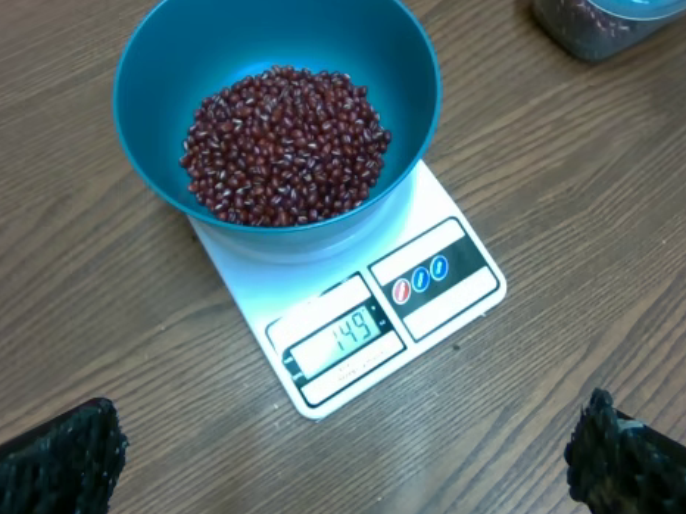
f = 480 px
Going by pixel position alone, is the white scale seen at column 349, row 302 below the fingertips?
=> No.
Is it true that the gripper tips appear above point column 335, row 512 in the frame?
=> Yes.
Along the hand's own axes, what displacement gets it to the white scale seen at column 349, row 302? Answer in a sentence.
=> Move 0.4 centimetres left, 8.2 centimetres down and 18.1 centimetres forward.
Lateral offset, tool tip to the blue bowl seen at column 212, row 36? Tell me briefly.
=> 8.8 centimetres left, more or less.
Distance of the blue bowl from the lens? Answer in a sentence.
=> It's roughly 28.9 centimetres from the lens.
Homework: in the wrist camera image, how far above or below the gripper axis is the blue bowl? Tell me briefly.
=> 6.6 centimetres up in the wrist view.
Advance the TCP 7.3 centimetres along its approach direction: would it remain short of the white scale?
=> Yes
